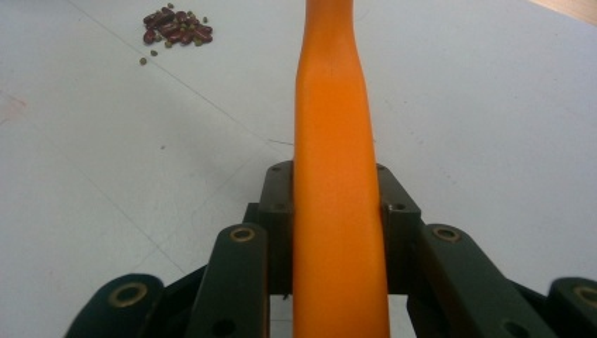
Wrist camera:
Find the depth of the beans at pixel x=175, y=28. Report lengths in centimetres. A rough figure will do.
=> about 25 cm
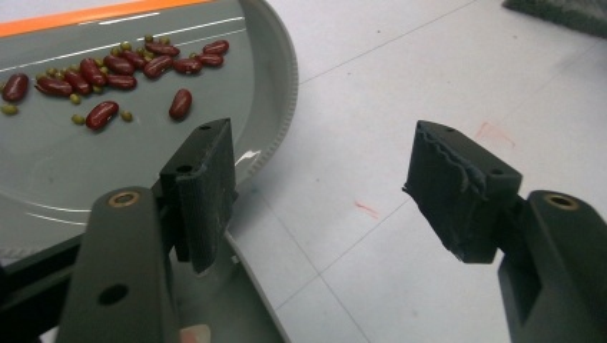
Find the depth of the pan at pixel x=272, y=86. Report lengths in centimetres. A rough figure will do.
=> about 18 cm
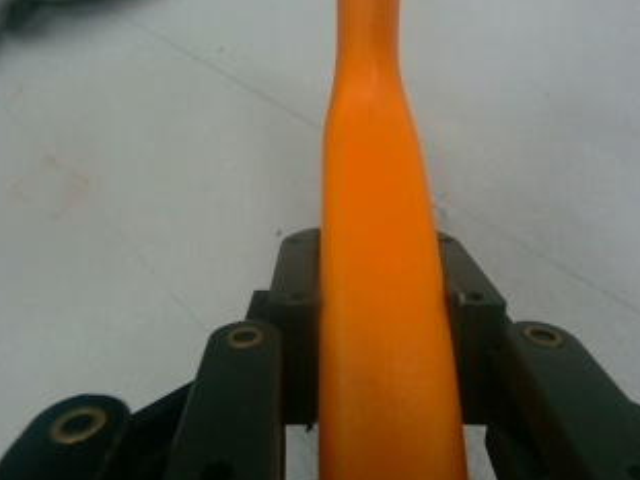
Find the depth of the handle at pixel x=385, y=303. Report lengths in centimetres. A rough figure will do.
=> about 8 cm
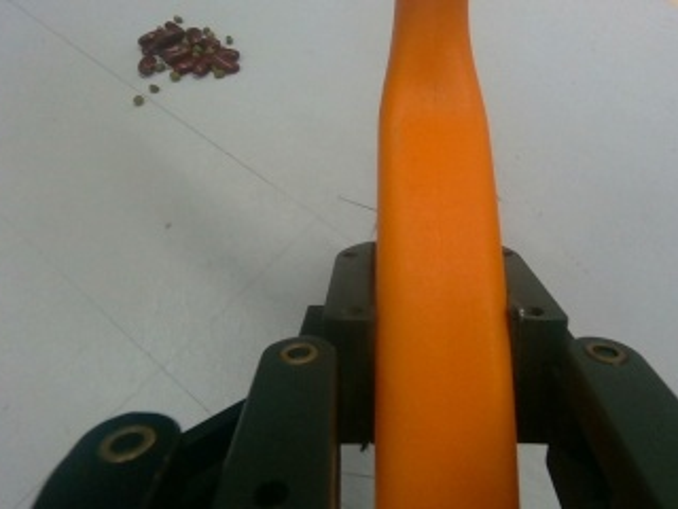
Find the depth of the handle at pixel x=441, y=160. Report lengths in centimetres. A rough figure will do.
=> about 9 cm
